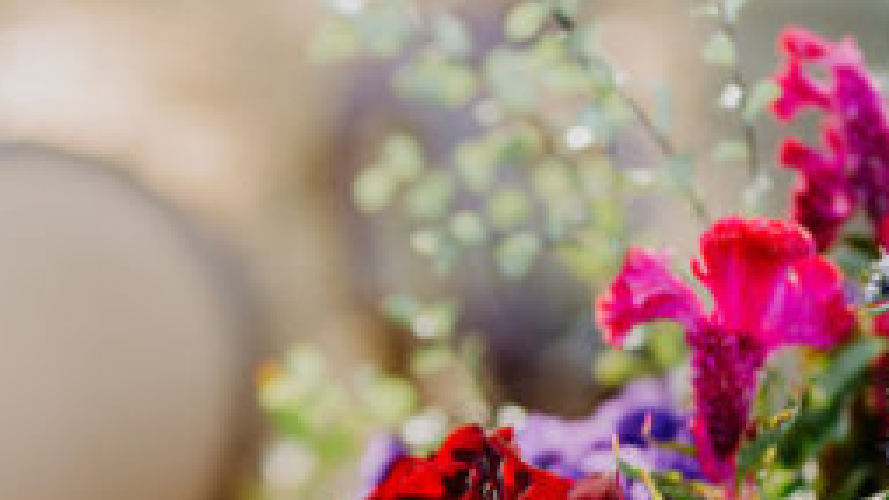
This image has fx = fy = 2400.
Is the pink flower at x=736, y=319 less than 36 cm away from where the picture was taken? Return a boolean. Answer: False
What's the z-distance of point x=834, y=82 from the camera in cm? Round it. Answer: 67 cm
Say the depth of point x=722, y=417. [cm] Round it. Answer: 62 cm
